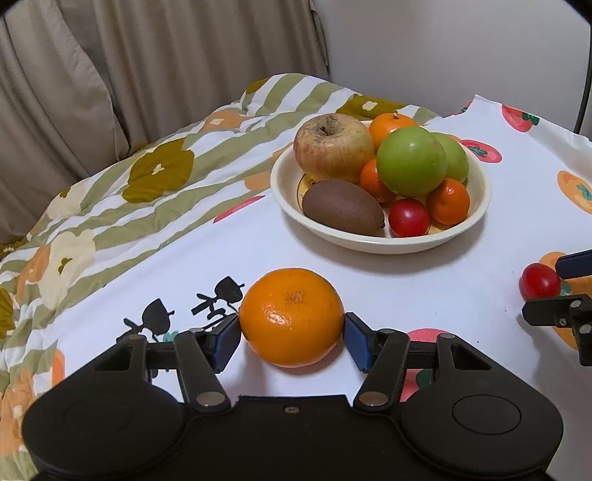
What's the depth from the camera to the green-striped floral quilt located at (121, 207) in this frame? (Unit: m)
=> It's roughly 0.692 meters from the lens.
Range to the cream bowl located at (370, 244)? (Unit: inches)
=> 6.7 inches or so.
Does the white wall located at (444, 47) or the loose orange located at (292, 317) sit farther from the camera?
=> The white wall is further.
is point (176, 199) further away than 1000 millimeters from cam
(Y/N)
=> N
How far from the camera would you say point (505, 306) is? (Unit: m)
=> Its depth is about 0.151 meters.
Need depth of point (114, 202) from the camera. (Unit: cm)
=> I'd say 71.2 centimeters.
